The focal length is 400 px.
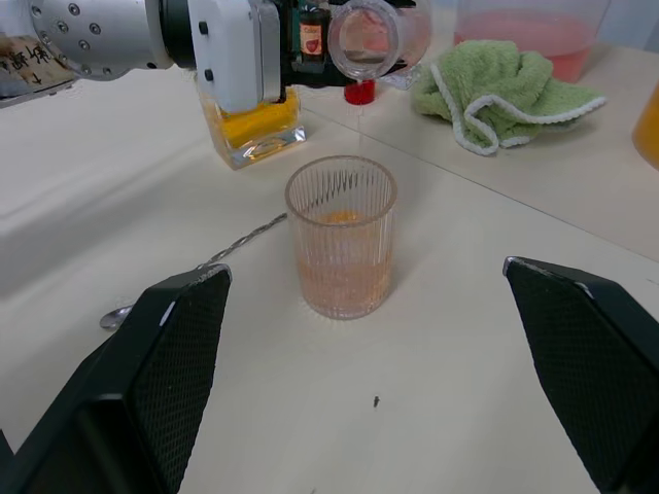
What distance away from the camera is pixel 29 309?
300 millimetres

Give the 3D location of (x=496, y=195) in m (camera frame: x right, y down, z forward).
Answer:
(0.153, -0.045, 0.368)

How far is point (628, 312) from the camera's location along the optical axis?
0.220ft

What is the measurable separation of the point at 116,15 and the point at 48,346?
221 mm

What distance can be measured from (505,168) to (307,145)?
0.20 meters

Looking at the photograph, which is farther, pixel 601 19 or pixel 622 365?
pixel 601 19

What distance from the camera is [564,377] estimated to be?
7.9 cm

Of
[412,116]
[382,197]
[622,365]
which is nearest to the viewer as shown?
[622,365]

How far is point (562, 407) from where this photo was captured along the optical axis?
8.1 centimetres

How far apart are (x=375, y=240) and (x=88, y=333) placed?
0.709 feet

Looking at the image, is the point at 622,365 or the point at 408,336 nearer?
the point at 622,365

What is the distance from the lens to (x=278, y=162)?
0.42 meters

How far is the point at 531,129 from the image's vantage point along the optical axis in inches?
16.01

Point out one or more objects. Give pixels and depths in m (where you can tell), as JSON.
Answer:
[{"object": "square bottle", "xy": [250, 117]}, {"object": "glass", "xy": [342, 237]}, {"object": "green towel", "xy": [493, 87], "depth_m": 0.398}]

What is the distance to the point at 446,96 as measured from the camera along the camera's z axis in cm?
42.7

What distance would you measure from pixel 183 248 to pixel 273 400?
0.514ft

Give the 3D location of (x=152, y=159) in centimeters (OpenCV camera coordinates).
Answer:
(-18.9, -9.1, 42.9)

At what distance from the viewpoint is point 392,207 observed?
22.7cm
